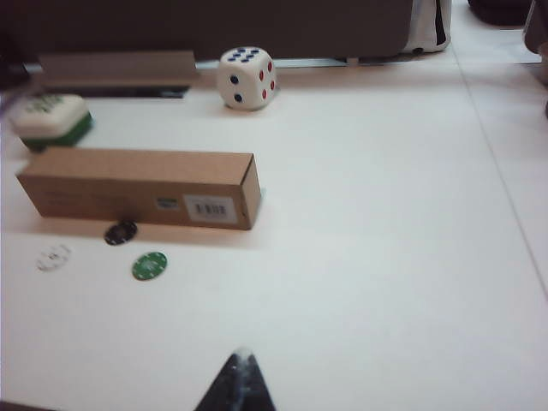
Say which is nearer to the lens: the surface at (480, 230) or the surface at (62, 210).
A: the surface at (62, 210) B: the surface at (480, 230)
B
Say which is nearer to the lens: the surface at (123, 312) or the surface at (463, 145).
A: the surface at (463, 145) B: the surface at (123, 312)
B
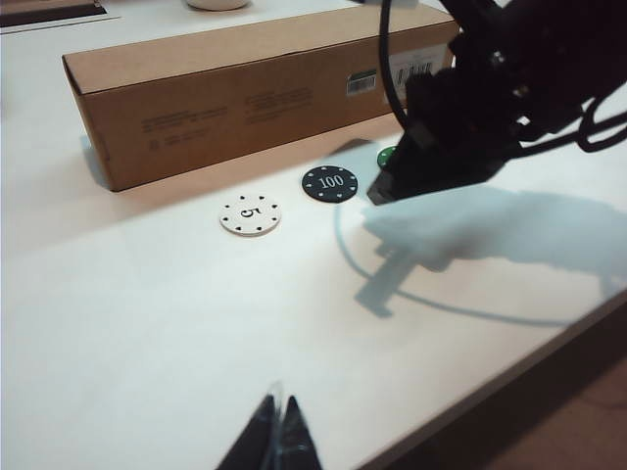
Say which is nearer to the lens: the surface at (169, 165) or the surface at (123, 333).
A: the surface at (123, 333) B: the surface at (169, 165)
A
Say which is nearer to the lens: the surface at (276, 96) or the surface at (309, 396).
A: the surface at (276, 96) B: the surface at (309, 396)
B
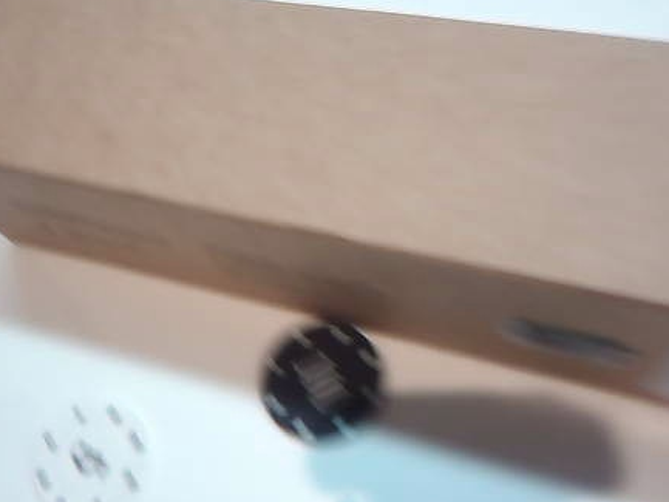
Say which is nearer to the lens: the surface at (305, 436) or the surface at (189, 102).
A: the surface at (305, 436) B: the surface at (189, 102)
B
